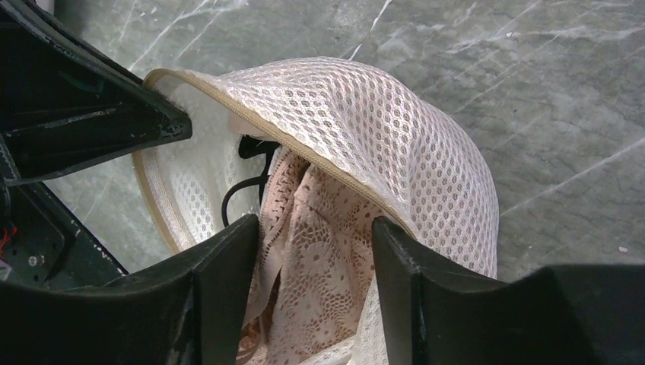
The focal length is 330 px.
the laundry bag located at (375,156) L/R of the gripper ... right
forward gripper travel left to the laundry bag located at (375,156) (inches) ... 0.5
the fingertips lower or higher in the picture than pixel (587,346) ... higher
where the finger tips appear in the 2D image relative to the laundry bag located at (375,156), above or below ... below
